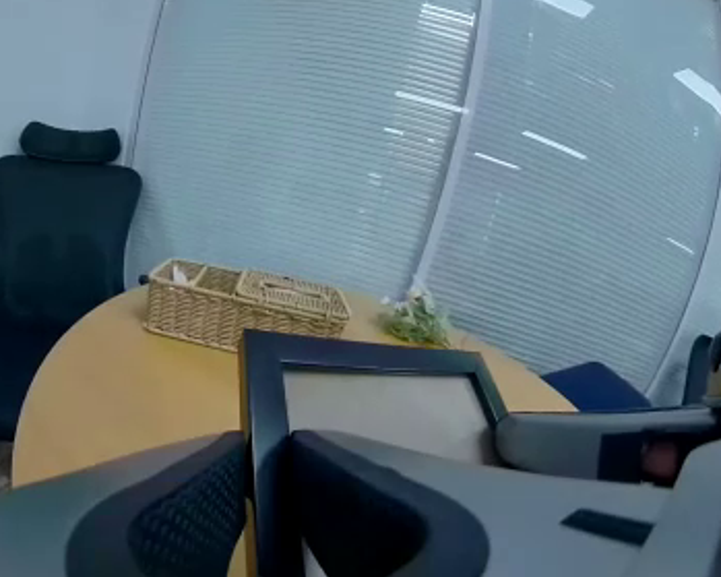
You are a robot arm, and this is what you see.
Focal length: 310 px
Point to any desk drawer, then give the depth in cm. Not visible.
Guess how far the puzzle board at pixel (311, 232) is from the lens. Not in frame.
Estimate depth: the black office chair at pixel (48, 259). 62cm.
